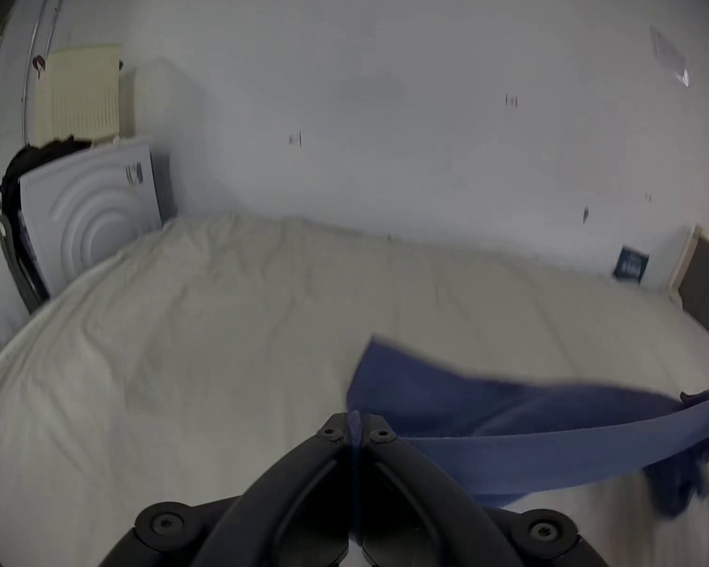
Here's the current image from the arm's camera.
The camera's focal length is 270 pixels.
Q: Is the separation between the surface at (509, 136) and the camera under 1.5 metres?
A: yep
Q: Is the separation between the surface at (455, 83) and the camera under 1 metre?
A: yep
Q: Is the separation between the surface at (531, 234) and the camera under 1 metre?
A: yep
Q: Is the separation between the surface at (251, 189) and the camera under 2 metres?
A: yep
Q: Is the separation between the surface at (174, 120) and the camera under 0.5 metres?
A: nope
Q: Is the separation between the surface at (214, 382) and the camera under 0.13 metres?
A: nope
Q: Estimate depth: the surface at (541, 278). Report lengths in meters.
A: about 0.597 metres
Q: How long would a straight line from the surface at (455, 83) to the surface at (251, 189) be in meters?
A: about 0.777 metres
